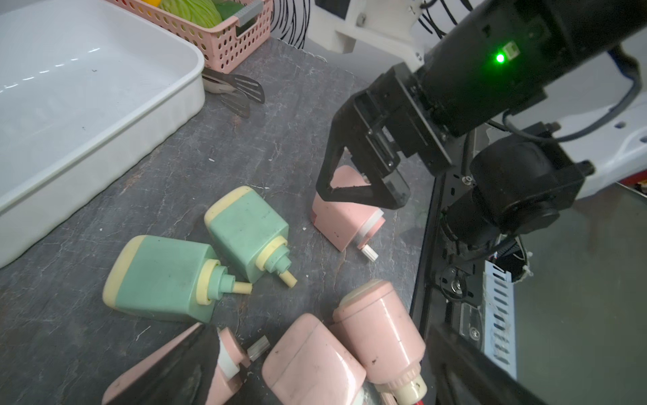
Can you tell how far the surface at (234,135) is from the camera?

about 356 millimeters

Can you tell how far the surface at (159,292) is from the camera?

about 168 millimeters

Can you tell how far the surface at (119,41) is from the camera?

about 371 millimeters

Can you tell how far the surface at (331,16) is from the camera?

about 155 millimeters

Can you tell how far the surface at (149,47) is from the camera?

about 355 millimeters

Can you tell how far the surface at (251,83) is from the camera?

about 363 millimeters

